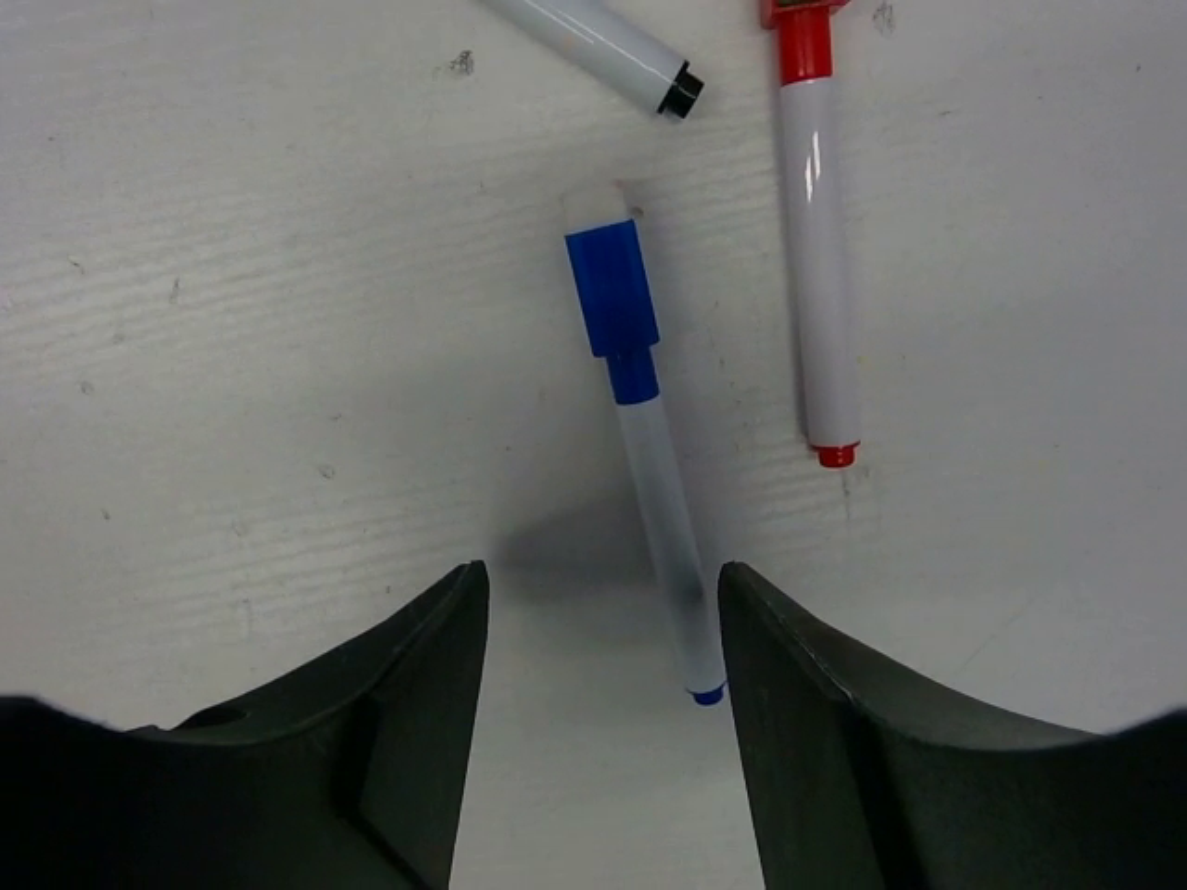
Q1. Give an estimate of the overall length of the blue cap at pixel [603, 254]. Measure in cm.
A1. Estimated 3 cm.

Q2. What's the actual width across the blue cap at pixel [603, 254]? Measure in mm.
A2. About 13 mm.

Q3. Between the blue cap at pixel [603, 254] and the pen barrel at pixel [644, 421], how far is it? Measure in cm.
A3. Best guess: 3 cm.

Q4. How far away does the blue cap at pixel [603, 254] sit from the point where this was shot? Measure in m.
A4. Roughly 0.13 m.

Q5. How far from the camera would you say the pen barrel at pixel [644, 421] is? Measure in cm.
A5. About 14 cm.

